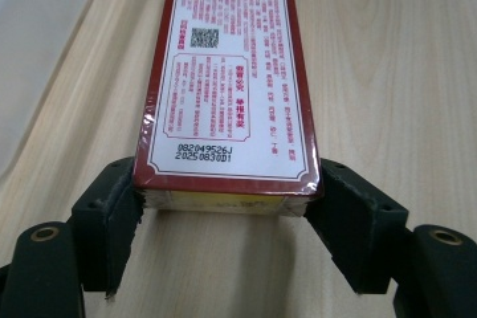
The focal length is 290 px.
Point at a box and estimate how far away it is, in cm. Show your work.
Location: (227, 159)
Endpoints: (145, 107), (310, 107)
Apparent span = 310 - 145 = 165 px
True span ≈ 5.0 cm
Distance = focal length × true span / apparent span = 290 × 5.0 / 165 = 8.8 cm
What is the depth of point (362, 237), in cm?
6.7
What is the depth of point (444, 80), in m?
0.146
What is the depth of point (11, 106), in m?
0.135
